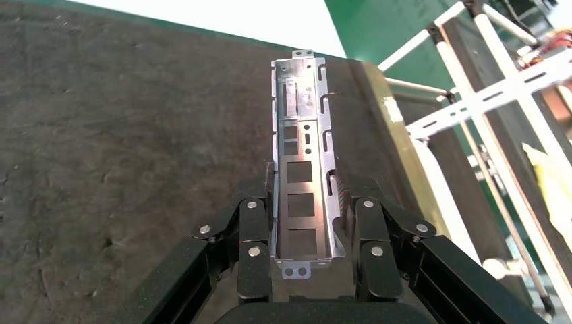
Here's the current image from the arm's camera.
(1) What's the depth of the black container near [121, 134] in this frame (centimetres)? Number only.
Solution: 18.5
(2) i need the depth for point [477, 223]
(in centimetres) Number only.
Solution: 135.3
(3) Is it point [490, 254] or point [154, 179] that's closer to the camera?
Solution: point [154, 179]
(4) Is the camera closer to point [50, 213] than to point [109, 155]? (Y/N)
Solution: Y
(5) What's the z-distance of point [248, 68] from the camera (centimetres)? Number only.
Solution: 27.1
(6) How far away does point [313, 174] sit from the point where this was shot (centimetres)? Number only.
Solution: 16.7
